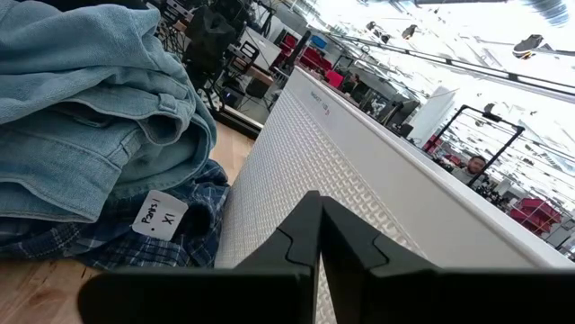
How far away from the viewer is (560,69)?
3.538 metres

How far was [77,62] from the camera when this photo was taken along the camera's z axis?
0.183 m

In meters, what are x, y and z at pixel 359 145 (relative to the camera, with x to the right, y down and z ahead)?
(0.035, -0.009, 0.140)

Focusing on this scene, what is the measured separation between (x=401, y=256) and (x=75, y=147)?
21.0 cm

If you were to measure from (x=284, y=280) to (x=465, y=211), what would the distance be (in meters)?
0.068

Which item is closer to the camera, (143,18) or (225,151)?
(143,18)

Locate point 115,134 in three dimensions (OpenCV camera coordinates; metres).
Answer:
(-0.124, -0.021, 0.209)

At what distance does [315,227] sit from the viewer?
0.075 metres

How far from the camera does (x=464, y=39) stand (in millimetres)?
4115

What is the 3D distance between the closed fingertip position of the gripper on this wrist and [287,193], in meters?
0.089

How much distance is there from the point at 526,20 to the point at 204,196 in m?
4.807

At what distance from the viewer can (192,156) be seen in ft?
1.009

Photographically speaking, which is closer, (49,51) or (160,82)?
(49,51)

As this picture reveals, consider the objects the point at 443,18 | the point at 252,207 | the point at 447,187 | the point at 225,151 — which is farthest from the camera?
the point at 443,18

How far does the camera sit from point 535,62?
3.726 meters

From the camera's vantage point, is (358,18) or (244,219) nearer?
(244,219)

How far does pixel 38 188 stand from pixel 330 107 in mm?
192

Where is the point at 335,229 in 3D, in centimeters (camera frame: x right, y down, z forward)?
(1.3, 1.7, 7.5)

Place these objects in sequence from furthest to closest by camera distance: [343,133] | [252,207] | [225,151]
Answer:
[225,151] > [252,207] > [343,133]

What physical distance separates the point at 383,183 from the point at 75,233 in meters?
0.252

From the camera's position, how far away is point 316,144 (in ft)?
0.608

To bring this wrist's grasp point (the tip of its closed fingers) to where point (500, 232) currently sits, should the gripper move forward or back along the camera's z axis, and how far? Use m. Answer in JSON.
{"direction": "back", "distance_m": 0.038}

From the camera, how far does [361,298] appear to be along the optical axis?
57 mm

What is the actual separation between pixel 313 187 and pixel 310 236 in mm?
99

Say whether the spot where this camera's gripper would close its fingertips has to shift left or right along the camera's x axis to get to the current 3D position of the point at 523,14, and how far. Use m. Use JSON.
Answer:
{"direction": "right", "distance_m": 2.906}

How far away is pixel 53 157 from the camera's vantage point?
0.185 meters

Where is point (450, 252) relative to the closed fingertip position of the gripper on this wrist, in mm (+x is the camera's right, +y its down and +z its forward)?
(35, 6, -29)
